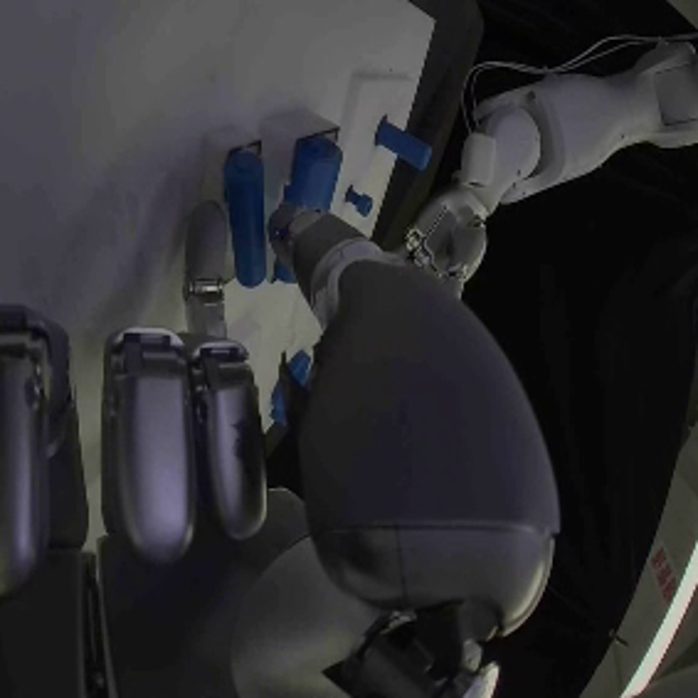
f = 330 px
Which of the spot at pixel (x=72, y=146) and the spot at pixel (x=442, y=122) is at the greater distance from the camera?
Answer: I think the spot at pixel (x=442, y=122).
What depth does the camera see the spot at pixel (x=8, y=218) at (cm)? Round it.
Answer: The spot at pixel (x=8, y=218) sits about 5 cm away.
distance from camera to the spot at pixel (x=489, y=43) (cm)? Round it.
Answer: 91 cm or so.
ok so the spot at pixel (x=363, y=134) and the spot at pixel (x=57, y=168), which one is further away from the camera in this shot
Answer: Farther: the spot at pixel (x=363, y=134)
